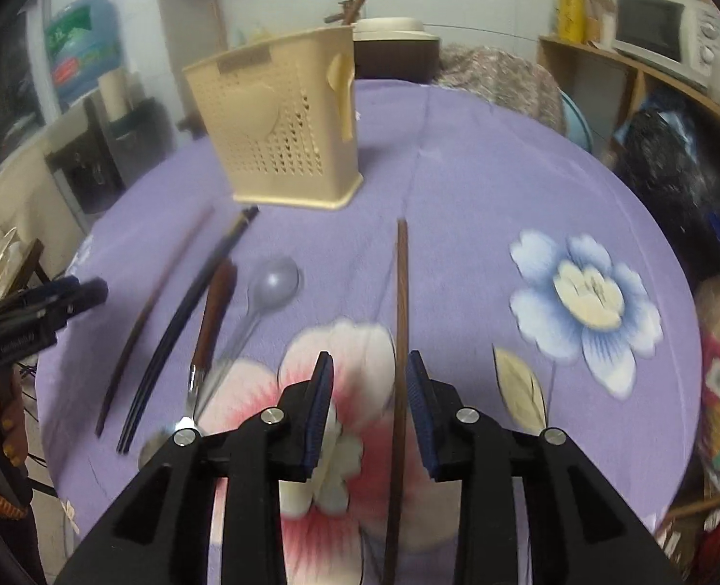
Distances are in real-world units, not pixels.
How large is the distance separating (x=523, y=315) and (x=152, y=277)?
11.70 inches

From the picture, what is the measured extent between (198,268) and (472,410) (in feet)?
0.750

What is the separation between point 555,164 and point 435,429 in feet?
1.142

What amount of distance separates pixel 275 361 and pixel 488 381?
11.9cm

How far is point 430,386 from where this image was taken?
0.303ft

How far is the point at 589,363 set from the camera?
13.5cm

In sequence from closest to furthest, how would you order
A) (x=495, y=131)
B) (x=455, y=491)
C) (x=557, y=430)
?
(x=557, y=430) < (x=455, y=491) < (x=495, y=131)

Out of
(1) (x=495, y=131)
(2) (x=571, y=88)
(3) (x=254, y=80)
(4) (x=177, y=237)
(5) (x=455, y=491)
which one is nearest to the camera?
(5) (x=455, y=491)

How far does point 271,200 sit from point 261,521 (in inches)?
10.48

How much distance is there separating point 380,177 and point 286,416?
24.9 centimetres

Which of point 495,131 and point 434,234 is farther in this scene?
point 495,131

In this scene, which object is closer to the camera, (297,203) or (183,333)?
(183,333)

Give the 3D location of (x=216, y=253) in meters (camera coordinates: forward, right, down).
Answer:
(0.225, -0.120, -0.032)

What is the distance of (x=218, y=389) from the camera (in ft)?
0.508

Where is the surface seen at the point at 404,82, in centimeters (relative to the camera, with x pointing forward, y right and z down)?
(48.3, 8.7, -42.1)

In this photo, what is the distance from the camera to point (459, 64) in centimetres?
59.9

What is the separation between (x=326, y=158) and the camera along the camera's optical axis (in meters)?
0.214

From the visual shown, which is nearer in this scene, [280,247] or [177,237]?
[280,247]

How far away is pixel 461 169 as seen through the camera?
27.5 cm

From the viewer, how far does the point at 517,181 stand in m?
0.255

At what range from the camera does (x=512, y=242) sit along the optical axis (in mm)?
203

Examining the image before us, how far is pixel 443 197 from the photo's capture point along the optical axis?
0.808ft

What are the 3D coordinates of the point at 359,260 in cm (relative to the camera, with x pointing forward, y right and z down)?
(20.8, -0.1, -2.3)
